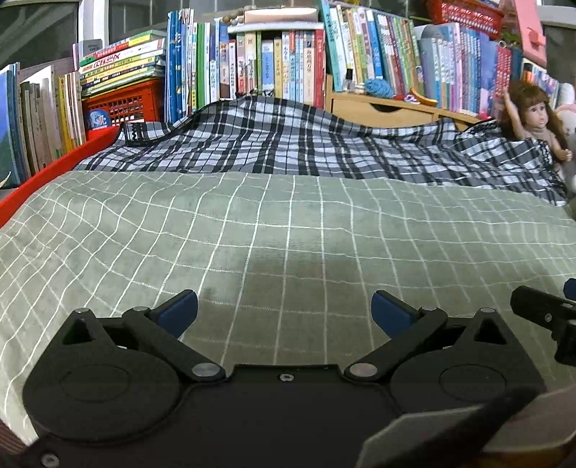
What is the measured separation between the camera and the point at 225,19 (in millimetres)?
475

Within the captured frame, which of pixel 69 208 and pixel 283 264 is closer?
pixel 283 264

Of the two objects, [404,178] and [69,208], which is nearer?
[69,208]

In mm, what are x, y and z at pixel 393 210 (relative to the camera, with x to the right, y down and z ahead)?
(114, -18, 272)

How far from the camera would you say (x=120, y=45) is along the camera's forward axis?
42.8cm

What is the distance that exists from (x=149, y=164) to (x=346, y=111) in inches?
15.67

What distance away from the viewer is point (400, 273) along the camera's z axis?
205mm

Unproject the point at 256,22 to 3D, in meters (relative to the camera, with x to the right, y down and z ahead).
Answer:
(-0.065, -0.440, 0.454)

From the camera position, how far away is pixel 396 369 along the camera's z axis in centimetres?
6.0

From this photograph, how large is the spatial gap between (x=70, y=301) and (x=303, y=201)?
24.0 centimetres

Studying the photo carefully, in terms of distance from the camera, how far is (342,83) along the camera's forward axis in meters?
0.529

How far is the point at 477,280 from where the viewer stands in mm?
192

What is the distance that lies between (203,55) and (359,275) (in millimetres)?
550

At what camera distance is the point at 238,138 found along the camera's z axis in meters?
0.505

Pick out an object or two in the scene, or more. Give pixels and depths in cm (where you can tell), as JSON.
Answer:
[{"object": "green checked bedspread", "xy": [288, 223], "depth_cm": 25.1}, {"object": "red crate", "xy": [126, 100], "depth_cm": 48.4}, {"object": "red rail", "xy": [54, 169]}]

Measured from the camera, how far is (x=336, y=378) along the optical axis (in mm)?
57

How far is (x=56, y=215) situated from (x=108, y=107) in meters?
0.385
